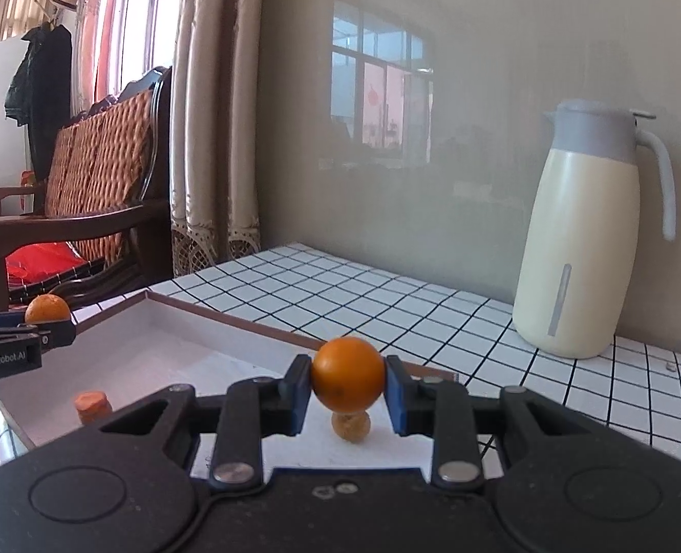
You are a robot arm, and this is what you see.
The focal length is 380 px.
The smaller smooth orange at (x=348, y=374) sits 131 mm from the camera.
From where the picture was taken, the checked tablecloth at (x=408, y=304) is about 482 mm away.
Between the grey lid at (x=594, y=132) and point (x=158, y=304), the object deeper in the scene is point (x=158, y=304).
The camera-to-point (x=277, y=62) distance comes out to 664 mm.
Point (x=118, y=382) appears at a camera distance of 295 mm.
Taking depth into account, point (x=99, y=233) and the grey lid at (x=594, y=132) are 830 mm apart.
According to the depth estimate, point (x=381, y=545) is 42 mm from the camera.
